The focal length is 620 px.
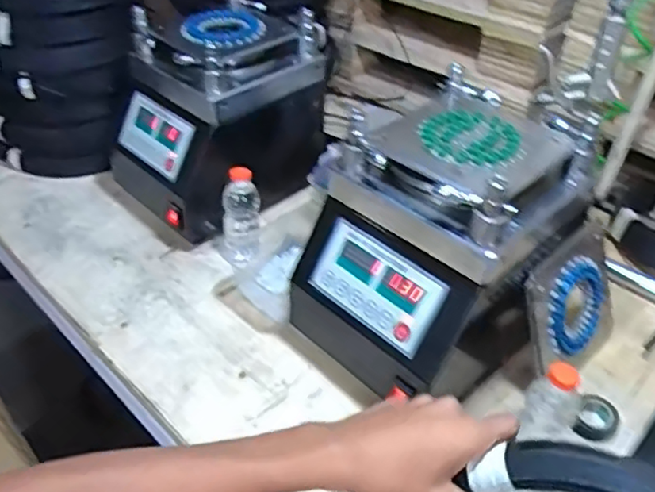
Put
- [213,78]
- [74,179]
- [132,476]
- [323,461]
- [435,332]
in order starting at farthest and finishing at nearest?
[74,179], [213,78], [435,332], [323,461], [132,476]

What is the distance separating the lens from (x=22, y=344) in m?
1.913

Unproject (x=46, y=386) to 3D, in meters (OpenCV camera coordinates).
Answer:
(-0.923, 0.459, 1.995)

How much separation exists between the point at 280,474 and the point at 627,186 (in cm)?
88.8

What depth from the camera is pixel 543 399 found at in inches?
24.59

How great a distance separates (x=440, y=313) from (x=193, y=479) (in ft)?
1.081

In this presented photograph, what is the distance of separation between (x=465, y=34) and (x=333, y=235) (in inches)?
36.98

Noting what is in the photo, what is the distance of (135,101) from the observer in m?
0.963

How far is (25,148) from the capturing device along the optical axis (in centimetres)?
110.6

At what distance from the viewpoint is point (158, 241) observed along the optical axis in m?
0.980

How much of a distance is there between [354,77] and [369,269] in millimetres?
930

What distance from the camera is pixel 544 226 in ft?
2.179

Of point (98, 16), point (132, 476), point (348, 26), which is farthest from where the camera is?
point (348, 26)

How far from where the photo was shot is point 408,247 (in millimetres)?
654

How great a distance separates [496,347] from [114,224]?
0.617m

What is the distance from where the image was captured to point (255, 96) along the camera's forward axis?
878mm

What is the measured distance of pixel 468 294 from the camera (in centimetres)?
62.6

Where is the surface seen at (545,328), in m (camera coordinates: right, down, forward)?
(0.245, 0.093, 0.708)

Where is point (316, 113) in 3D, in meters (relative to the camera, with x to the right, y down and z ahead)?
(-0.020, -0.219, 1.026)

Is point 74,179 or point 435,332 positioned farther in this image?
point 74,179

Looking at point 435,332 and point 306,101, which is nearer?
point 435,332

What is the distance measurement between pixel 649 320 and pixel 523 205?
0.345 m
